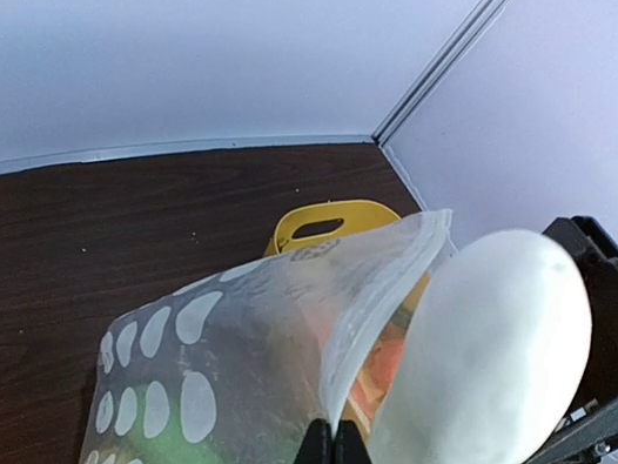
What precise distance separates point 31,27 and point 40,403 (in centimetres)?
38.3

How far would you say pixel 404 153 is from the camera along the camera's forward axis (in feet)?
2.765

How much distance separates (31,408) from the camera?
0.958ft

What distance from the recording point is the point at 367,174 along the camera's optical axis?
752mm

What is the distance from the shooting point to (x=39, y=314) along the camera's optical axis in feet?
1.135

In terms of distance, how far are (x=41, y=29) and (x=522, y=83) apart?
735 mm

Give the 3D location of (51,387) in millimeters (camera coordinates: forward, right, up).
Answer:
(314, -257, -152)

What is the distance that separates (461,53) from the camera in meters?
0.686

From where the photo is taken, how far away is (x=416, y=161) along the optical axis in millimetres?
820

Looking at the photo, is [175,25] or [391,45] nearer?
[175,25]

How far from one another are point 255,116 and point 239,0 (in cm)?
22.9

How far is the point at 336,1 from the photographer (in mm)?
496

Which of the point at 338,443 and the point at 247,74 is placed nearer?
the point at 338,443

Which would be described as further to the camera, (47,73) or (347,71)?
(347,71)

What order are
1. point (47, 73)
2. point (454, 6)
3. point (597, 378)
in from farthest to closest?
point (454, 6) > point (47, 73) > point (597, 378)

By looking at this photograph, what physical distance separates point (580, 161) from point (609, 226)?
0.120m

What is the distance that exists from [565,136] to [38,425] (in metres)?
0.831

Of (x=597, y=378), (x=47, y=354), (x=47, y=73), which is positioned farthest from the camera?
(x=47, y=73)

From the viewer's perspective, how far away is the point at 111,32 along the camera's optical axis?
37.6 cm

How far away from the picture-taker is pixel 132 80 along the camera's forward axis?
17.69 inches

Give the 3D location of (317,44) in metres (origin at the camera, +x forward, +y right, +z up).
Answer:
(0.556, 0.011, 0.286)

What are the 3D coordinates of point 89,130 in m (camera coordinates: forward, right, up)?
(0.477, -0.303, 0.138)

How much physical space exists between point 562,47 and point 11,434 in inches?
36.30
